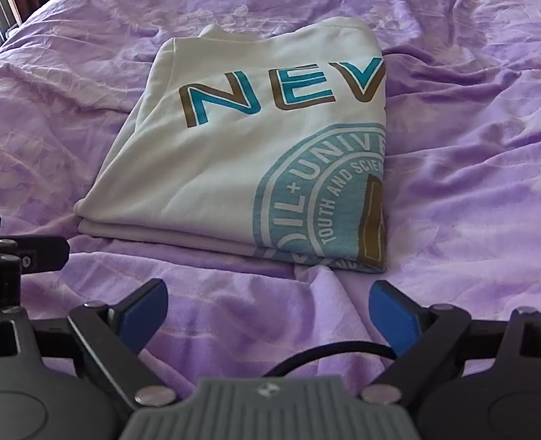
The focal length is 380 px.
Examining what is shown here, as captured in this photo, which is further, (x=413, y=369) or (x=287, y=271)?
(x=287, y=271)

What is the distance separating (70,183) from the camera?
323mm

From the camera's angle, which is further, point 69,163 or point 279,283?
point 69,163

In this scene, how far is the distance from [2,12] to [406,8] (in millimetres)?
2183

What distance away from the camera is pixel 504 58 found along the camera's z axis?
0.405 metres

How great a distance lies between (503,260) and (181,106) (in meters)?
0.298

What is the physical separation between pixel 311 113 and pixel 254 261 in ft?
0.460

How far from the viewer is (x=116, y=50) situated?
0.481m

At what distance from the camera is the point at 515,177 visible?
251mm

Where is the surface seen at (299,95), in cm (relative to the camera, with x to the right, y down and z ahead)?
(2.7, -11.6, 34.5)

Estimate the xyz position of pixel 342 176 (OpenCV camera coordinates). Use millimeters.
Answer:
(52, -32, 276)

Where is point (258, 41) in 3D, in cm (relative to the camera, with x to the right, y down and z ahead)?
(-1.5, -21.9, 43.9)

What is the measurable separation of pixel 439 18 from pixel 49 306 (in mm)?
598

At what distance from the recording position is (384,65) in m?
0.367

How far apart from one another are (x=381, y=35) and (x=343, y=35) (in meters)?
0.088

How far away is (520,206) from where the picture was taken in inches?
8.82

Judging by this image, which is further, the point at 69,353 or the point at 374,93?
the point at 374,93

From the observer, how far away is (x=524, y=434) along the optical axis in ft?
0.141

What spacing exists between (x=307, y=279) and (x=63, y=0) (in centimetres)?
66.8

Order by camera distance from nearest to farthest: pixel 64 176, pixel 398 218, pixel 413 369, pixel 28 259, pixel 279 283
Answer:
pixel 413 369 < pixel 28 259 < pixel 279 283 < pixel 398 218 < pixel 64 176

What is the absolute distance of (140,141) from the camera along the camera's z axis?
1.017 feet

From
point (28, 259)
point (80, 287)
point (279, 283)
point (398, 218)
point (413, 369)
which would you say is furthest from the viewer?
point (398, 218)

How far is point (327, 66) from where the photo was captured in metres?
0.374
